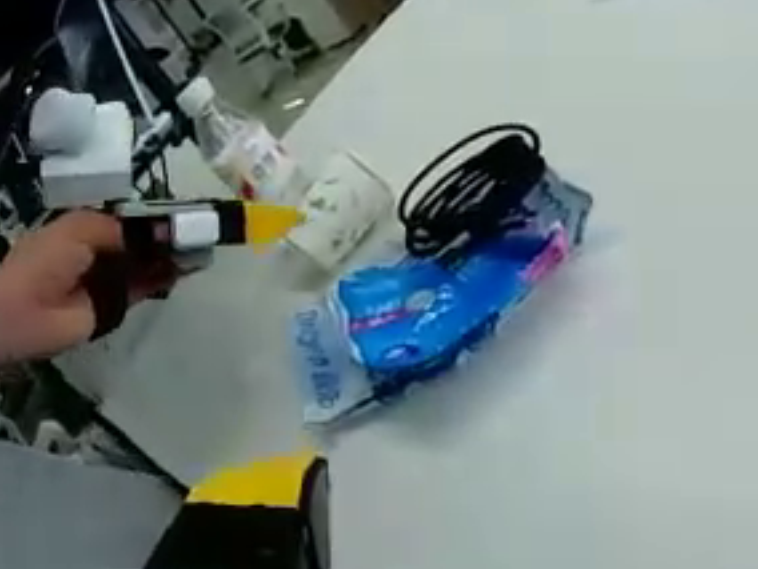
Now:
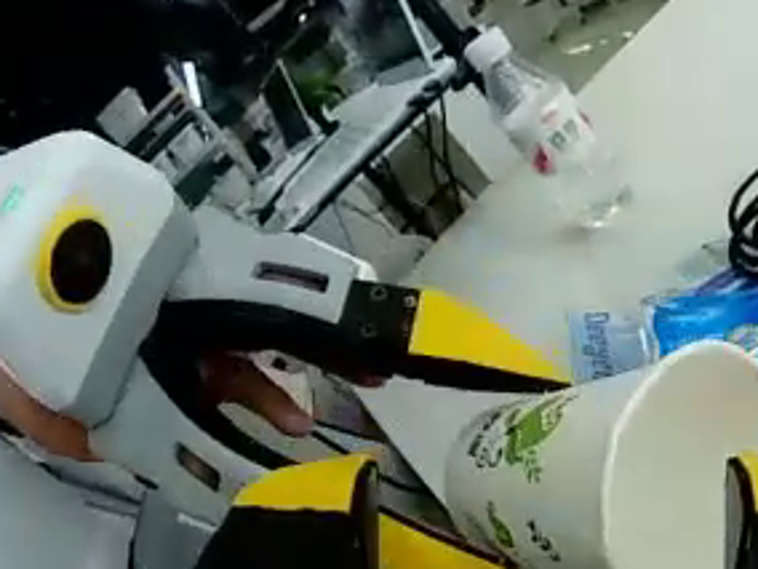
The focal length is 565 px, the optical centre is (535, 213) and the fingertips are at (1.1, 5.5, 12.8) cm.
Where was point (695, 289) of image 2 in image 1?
[374, 267]
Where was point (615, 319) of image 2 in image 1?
[318, 312]
